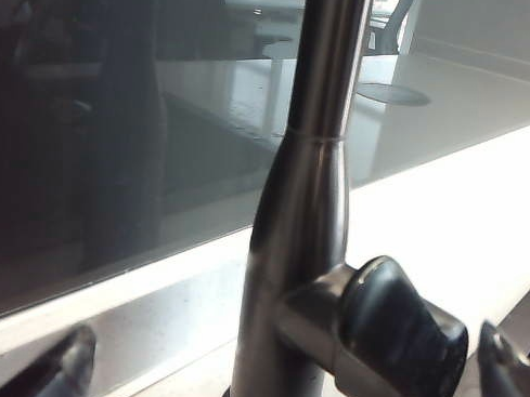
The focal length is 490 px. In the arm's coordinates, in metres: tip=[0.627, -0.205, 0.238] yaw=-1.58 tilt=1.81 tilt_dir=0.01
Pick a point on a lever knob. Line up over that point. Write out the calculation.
Lever knob: at (401, 331)
Going straight down, the gripper lands: below the picture
Error right in the picture: about 0.028 m
Error up in the picture: about 0.026 m
Picture right, in the arm's axes = (cos(yaw), sin(yaw)) = (cos(-1.58), sin(-1.58)) = (-0.009, -1.000)
Picture up, in the arm's axes = (-sin(yaw), cos(yaw)) = (1.000, -0.009)
Move = error right * picture right + error up * picture up = 0.028 * (-0.009, -1.000) + 0.026 * (1.000, -0.009) = (0.026, -0.028) m
New position = tip + move = (0.627, -0.205) + (0.026, -0.028) = (0.653, -0.233) m
Length of the move = sqrt(0.026^2 + (-0.028)^2) = 0.038 m
Lined up before moving (within 0.02 m)? 0.038 >= 0.02, so no
